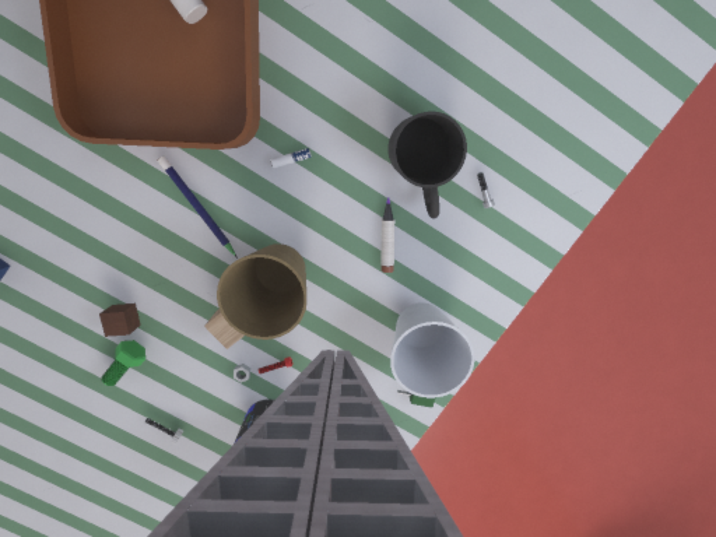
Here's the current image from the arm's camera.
Q: what is distance of the bolt at pixel 484,190 to the camera
A: 50.7 cm, roughly.
Q: Distance of the pen at pixel 196,203 from the lens?
A: Roughly 51.4 cm from the viewpoint.
Q: Work out how far the mug at pixel 428,153 is from the camera's viewpoint.
A: It's about 50.2 cm away.
